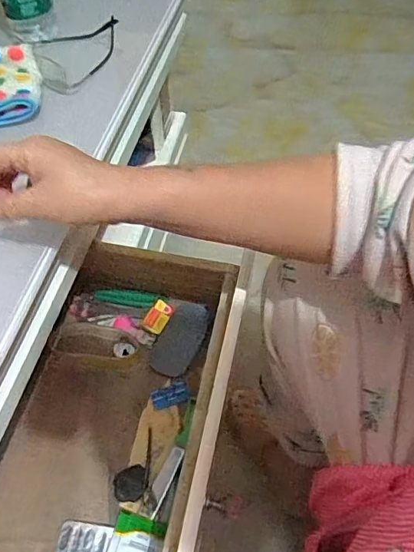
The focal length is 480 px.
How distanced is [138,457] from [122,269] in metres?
0.230

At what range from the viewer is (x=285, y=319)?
492 millimetres

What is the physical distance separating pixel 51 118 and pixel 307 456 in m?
0.626

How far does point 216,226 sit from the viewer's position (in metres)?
0.366

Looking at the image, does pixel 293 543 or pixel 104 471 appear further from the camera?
pixel 293 543

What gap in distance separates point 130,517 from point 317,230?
1.052 feet

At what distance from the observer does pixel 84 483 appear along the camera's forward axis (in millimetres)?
483

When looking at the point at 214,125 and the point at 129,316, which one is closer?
the point at 129,316

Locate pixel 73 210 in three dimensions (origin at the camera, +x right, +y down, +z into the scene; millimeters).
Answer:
(-99, -47, 342)

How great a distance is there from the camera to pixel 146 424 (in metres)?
0.518

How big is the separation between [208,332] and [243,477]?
320mm

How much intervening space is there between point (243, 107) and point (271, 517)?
1.066m

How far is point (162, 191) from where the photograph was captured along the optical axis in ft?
1.144

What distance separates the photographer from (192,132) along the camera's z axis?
133.4cm

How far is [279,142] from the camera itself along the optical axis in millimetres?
1389

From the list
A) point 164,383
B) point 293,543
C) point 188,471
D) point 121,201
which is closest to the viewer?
point 121,201

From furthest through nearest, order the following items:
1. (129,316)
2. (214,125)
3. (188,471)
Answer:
1. (214,125)
2. (129,316)
3. (188,471)

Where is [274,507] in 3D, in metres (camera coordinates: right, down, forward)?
(0.099, 0.355, 0.737)

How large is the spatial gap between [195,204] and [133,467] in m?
0.295

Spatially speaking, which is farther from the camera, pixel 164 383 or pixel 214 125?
pixel 214 125

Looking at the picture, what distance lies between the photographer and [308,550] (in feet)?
1.417

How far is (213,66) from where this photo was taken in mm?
1563

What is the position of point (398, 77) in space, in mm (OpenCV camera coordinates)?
(604, -632, 1604)
